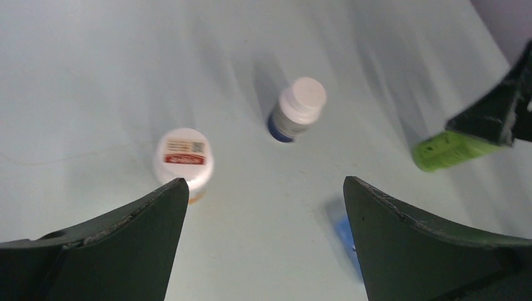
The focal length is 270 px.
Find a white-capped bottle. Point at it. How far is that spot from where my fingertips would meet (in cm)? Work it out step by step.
Where the fingertips would meet: pixel (265, 185), depth ≈ 14.9 cm
White-capped bottle: pixel (296, 113), depth ≈ 29.4 cm
Forward = object depth - fingertip depth = 29.4 - 14.9 = 14.5 cm
Right of the fingertips ≈ 3.3 cm
Down from the fingertips ≈ -6.0 cm
Straight-line distance = sqrt(forward^2 + right^2 + down^2) = sqrt(14.5^2 + 3.3^2 + (-6.0)^2) = 16.0 cm
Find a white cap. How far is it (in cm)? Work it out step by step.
Location: (305, 93)
Edges: (293, 84), (321, 108)
Size in the image = sqrt((321 - 293)^2 + (108 - 84)^2) = 37 px
True size ≈ 3.9 cm
Distance = focal length * true size / size in the image = 270 * 3.9 / 37 = 28.5 cm
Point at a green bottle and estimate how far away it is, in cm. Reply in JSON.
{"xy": [451, 147], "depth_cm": 35.1}
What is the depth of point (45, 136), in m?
0.28
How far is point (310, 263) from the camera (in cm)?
31.0
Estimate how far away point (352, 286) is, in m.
0.31
